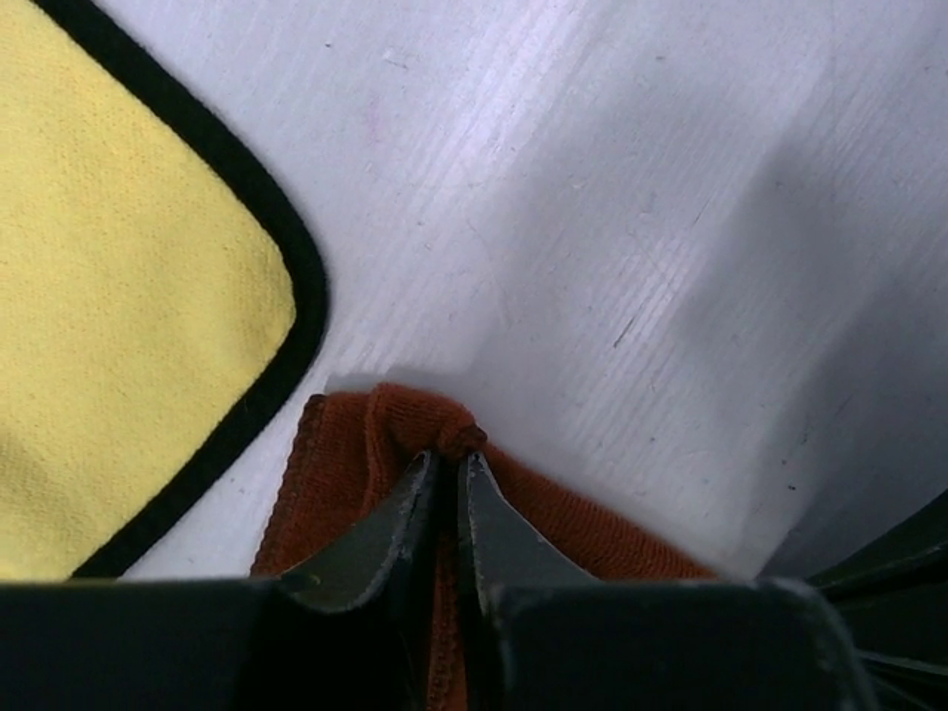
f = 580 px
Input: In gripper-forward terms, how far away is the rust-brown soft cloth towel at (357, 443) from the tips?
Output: I'd say 6mm.
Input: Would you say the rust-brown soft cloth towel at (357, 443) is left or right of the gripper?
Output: Hmm, left.
